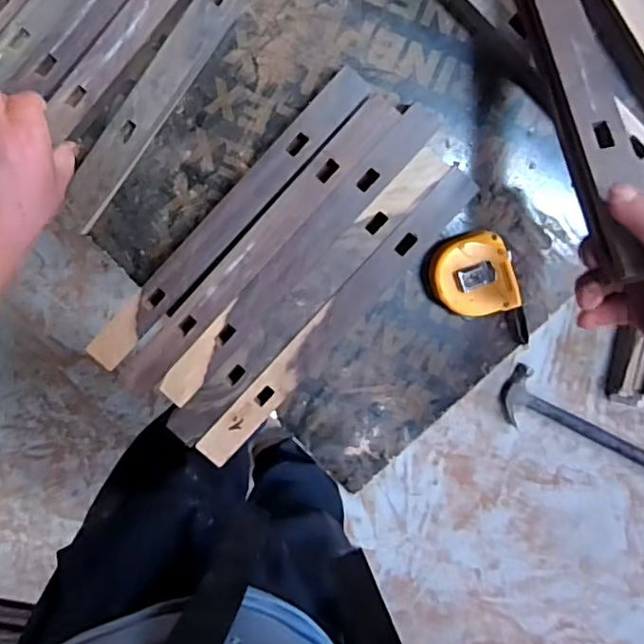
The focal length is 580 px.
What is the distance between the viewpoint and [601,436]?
1.410 metres

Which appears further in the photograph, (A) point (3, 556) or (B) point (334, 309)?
(A) point (3, 556)

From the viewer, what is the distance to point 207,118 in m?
0.482

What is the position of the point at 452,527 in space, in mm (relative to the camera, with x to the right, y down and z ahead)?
(286, 454, 1430)

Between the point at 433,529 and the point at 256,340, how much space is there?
42.16 inches

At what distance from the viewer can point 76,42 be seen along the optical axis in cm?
43.1

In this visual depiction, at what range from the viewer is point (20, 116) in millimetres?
390

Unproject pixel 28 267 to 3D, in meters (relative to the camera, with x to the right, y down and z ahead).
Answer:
(-0.640, -0.119, 1.193)

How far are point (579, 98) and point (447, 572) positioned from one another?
1.273 metres

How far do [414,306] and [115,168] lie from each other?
0.943 feet

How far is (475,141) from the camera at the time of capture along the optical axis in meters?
0.505

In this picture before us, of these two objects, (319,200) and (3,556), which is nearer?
(319,200)

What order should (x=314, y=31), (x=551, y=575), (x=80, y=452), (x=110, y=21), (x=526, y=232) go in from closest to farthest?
1. (x=110, y=21)
2. (x=314, y=31)
3. (x=526, y=232)
4. (x=80, y=452)
5. (x=551, y=575)

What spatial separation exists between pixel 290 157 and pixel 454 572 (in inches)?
49.03

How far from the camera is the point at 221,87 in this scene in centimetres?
47.6

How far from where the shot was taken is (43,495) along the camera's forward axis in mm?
1326

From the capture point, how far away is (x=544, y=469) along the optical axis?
1.417m

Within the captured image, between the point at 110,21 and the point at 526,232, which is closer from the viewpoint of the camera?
the point at 110,21

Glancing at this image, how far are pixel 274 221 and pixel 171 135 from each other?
0.398 feet

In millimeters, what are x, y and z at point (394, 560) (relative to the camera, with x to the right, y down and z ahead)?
(152, 526, 1420)

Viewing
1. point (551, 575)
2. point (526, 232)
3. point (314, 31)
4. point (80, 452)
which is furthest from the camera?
point (551, 575)

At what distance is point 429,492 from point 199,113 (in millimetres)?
1129

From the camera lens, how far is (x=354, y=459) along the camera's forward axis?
0.564 metres
